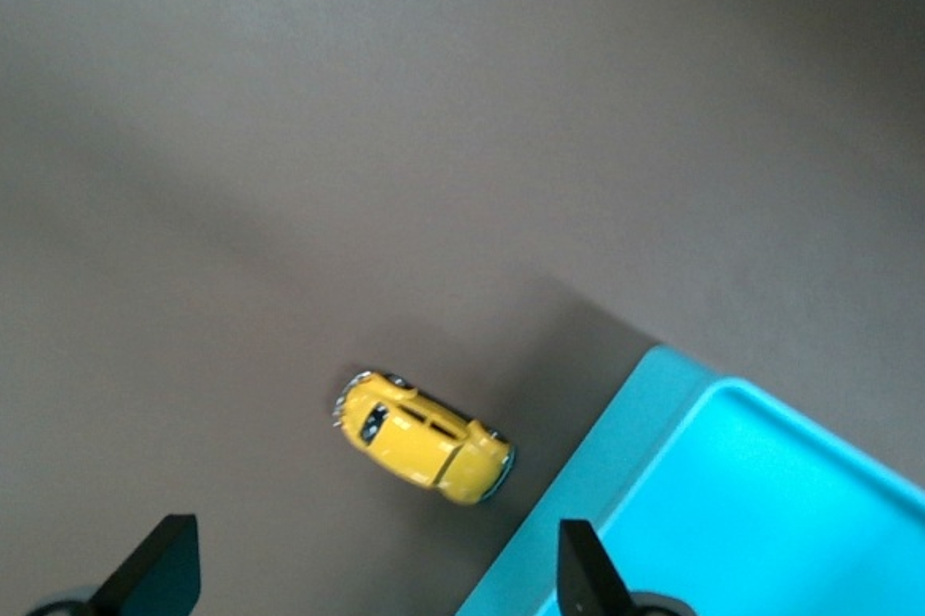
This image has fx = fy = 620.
Should the operator aim the camera further left or right to push the turquoise bin at pixel x=738, y=529 out of the frame sooner?
Left.

From the middle of the image, which direction, left or right, should a sideways sweep go so that it reaches the border having never met the turquoise bin at pixel x=738, y=529?
Left.

